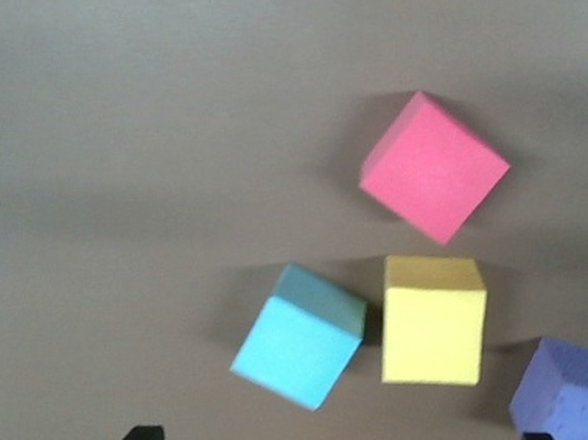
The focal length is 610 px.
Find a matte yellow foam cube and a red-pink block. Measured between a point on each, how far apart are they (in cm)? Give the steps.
Matte yellow foam cube: at (433, 294), depth ≈ 36.2 cm
Red-pink block: at (430, 170), depth ≈ 33.7 cm
Difference in the image plane ≈ 7.2 cm
Depth difference = 36.2 - 33.7 = 2.5 cm
Straight-line distance = sqrt(difference in the image plane^2 + depth difference^2) = sqrt(7.2^2 + 2.5^2) = 7.6 cm
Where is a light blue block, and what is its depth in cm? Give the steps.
Location: (305, 336)
Opposite edges: (275, 391), (333, 285)
Apparent size = sqrt((333 - 275)^2 + (391 - 285)^2) = 121 px
Physical size ≈ 8.1 cm
Distance = focal length * physical size / apparent size = 610 * 8.1 / 121 = 40.8 cm
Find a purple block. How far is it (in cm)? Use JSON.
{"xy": [579, 395], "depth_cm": 38.5}
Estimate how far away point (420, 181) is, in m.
0.339
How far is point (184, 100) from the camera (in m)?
0.384
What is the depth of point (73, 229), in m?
0.412
